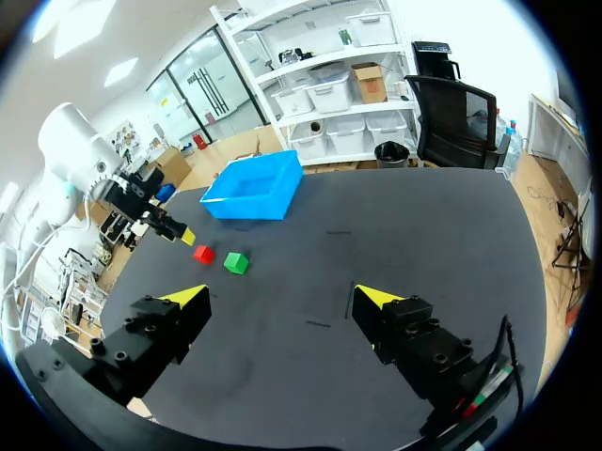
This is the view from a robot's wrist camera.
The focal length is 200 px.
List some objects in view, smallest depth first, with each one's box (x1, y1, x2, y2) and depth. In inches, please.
green cube: [224, 253, 249, 275]; 13.6 in
red cube: [193, 245, 215, 265]; 15.8 in
blue plastic bin: [200, 150, 303, 220]; 21.0 in
brown cardboard box: [352, 63, 388, 103]; 36.6 in
white plastic storage box: [304, 71, 352, 113]; 42.6 in
white metal shelf: [277, 100, 416, 127]; 44.6 in
black trash can: [374, 141, 410, 168]; 49.2 in
white plastic storage box: [366, 111, 407, 147]; 51.1 in
white plastic storage box: [272, 83, 314, 117]; 51.4 in
white plastic storage box: [326, 114, 366, 154]; 52.7 in
white plastic storage box: [290, 122, 327, 160]; 60.5 in
brown cardboard box: [149, 147, 192, 187]; 109.2 in

